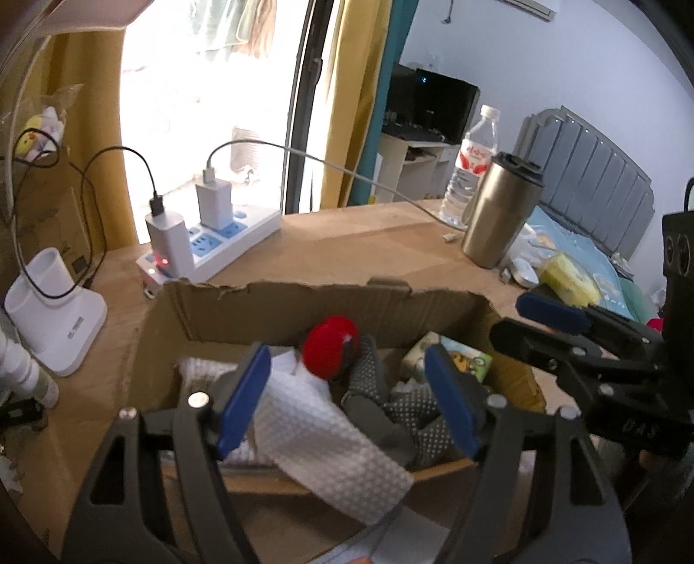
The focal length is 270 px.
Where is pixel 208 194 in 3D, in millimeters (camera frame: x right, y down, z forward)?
(-151, -95, 256)

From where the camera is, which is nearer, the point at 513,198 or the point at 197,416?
the point at 197,416

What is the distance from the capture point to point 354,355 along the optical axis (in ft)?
0.622

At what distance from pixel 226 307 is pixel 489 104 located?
214.3cm

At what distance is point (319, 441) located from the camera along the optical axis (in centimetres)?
10.8

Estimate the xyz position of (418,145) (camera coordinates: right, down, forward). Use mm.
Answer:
(342, -635, 1104)

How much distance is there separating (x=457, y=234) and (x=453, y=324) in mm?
244

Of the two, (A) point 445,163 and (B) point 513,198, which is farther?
(A) point 445,163

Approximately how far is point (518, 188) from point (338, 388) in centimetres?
31.2

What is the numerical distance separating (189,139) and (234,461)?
6.255 ft

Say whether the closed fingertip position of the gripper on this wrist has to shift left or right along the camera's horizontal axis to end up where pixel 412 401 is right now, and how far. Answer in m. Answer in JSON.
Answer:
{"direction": "right", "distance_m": 0.041}

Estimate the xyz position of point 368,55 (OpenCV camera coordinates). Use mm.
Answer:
(81, -775, 671)

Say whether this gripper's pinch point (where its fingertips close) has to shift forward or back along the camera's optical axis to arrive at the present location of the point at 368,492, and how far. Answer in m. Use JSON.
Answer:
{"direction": "back", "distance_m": 0.042}

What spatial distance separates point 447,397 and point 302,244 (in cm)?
28.1

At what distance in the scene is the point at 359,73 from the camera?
672 millimetres

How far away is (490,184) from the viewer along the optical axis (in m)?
0.301

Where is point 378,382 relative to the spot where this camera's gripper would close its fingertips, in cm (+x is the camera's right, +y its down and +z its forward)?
(2.2, 3.2, 3.5)

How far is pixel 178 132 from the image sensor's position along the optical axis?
1296mm

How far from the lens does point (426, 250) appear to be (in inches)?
14.68

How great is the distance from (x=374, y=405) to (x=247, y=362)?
0.089 meters

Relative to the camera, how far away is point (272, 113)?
4.383 ft

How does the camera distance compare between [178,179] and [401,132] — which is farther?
[178,179]

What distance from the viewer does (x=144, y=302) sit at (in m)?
0.220

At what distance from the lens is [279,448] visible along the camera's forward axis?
0.115 meters

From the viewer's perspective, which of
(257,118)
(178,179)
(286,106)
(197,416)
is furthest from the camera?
(178,179)

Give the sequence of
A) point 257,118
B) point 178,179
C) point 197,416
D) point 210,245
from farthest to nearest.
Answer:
point 178,179
point 257,118
point 210,245
point 197,416

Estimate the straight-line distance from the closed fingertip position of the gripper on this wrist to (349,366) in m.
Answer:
0.063
